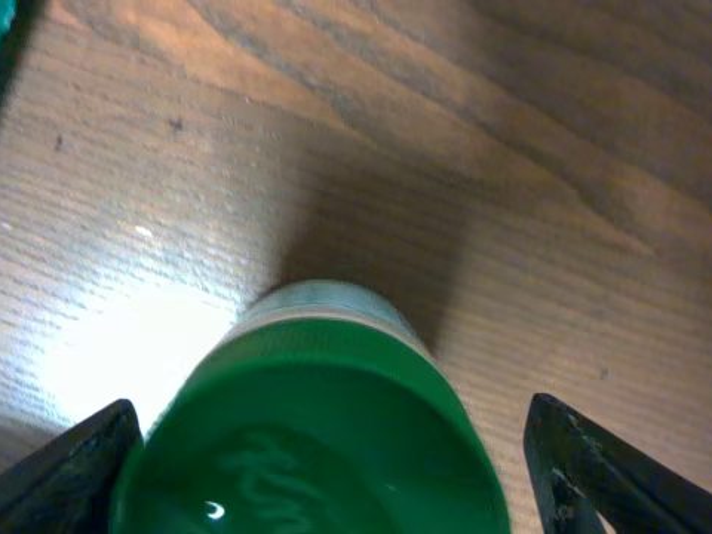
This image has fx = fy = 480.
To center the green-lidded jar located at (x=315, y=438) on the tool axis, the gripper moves 0.1 centimeters left and 1.5 centimeters up.
